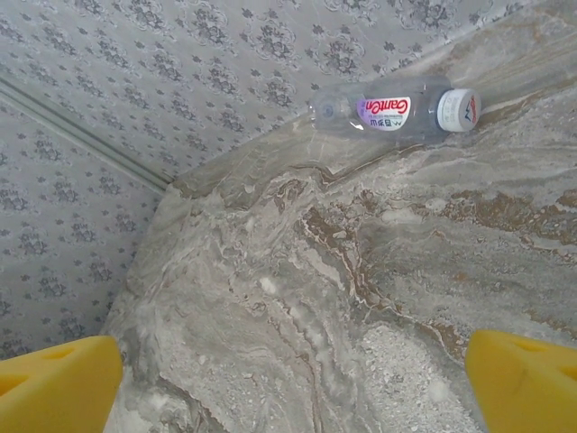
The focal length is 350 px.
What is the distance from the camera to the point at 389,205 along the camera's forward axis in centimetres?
31.3

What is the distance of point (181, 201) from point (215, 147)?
0.404 ft

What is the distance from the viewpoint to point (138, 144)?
73.9cm

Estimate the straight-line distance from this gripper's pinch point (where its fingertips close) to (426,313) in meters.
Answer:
0.18

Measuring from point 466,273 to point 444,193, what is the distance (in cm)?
7.1

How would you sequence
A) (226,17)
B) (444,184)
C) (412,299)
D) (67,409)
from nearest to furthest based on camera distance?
(67,409) → (412,299) → (444,184) → (226,17)

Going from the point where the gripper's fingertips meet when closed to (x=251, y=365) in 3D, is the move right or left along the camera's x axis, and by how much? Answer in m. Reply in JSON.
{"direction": "left", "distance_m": 0.037}

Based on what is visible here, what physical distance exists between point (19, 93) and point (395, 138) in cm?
69.8

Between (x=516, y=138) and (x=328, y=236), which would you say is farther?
(x=328, y=236)

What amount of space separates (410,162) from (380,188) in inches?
1.36

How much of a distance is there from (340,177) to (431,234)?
0.444 feet

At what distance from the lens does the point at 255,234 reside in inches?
17.30

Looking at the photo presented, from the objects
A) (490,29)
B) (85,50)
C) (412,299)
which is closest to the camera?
(412,299)

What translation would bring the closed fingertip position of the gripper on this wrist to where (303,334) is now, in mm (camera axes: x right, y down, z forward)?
(11, 67, 214)

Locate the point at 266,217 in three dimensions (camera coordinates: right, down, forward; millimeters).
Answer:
(-29, 1, 442)

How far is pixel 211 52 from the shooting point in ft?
1.58

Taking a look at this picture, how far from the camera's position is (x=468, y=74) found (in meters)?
0.32

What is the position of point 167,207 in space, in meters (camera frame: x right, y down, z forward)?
(-0.251, -0.020, 0.719)

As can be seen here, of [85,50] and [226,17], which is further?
[85,50]

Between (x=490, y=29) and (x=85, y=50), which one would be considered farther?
(x=85, y=50)

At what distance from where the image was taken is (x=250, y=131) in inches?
24.08

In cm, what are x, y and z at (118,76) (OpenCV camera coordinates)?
(-28.0, -23.0, 57.1)

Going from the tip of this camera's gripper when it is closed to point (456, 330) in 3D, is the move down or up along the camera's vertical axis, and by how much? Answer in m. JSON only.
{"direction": "down", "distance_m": 0.037}

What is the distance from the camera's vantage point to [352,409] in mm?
243

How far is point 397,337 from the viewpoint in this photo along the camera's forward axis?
0.810ft

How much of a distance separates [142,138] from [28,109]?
0.21 m

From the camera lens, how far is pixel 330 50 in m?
0.43
